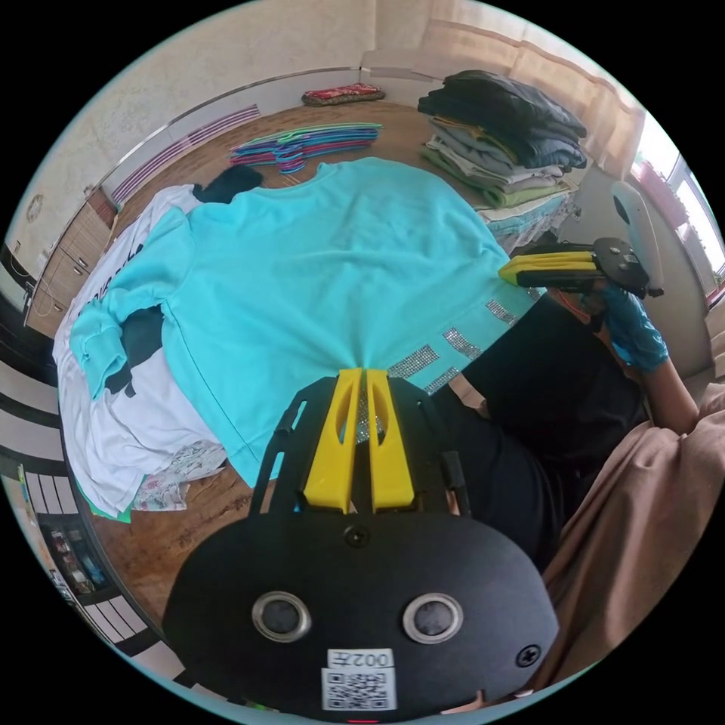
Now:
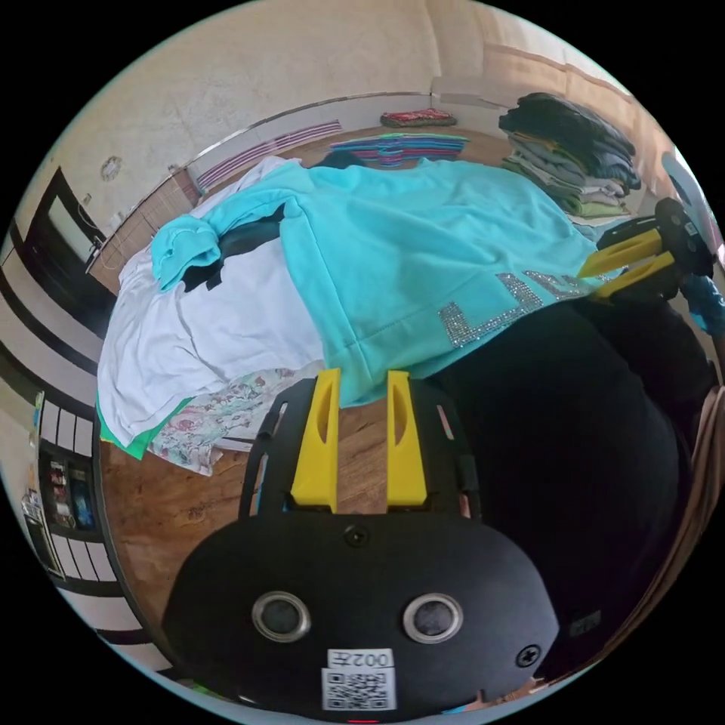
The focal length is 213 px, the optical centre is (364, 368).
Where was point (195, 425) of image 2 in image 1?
[160, 481]
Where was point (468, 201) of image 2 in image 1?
[355, 234]
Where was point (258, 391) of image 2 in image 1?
[199, 448]
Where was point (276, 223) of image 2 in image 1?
[160, 319]
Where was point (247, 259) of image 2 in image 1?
[147, 369]
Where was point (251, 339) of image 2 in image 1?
[176, 430]
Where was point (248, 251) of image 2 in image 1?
[145, 359]
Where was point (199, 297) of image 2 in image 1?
[125, 402]
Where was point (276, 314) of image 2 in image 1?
[186, 417]
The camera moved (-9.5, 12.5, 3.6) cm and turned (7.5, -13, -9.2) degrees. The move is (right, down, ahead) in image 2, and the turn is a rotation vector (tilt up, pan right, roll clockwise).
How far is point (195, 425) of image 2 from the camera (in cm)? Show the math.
In image 1: (160, 481)
Lens distortion: too large to triangulate
Depth ≈ 36.7 cm
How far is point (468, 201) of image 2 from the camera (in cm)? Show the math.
In image 1: (355, 234)
Lens distortion: too large to triangulate
Depth ≈ 28.2 cm
